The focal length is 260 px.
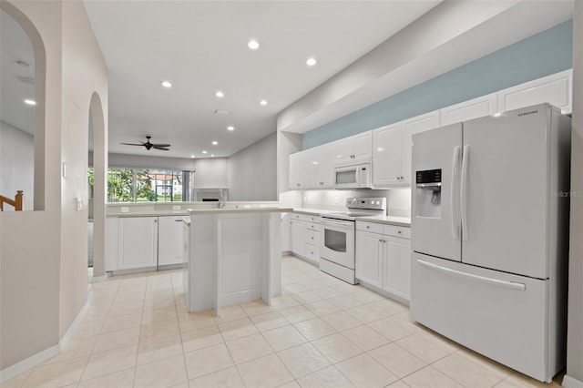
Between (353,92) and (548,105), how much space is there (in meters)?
2.21

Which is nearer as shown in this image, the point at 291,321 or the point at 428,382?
the point at 428,382

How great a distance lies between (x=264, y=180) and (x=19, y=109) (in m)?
5.69

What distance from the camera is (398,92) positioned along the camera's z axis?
11.9 ft

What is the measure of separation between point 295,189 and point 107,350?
164 inches

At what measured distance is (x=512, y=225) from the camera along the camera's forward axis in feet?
5.92

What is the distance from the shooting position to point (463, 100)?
287 centimetres

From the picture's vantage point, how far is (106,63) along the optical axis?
350 cm

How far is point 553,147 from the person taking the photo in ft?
5.57

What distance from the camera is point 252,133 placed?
750 centimetres

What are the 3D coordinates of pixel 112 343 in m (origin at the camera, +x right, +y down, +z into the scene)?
(-1.44, 1.20, 2.11)

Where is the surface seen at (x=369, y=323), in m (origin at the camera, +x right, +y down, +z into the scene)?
(0.73, 1.22, 2.46)

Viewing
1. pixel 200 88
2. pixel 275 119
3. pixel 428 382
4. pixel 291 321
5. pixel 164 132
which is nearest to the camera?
pixel 428 382

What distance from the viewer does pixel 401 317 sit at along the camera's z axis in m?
2.59

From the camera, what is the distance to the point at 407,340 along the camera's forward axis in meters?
2.19

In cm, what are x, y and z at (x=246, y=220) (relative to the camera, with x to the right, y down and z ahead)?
(-50, 30, 291)

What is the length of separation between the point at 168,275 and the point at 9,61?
11.7 feet

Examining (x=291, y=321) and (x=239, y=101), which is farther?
(x=239, y=101)

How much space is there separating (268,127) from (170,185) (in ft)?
22.4

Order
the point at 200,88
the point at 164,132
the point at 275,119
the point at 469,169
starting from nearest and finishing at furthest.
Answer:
the point at 469,169 < the point at 200,88 < the point at 275,119 < the point at 164,132

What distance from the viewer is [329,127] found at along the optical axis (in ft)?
16.9

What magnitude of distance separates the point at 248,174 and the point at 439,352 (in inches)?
318

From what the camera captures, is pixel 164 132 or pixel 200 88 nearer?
pixel 200 88
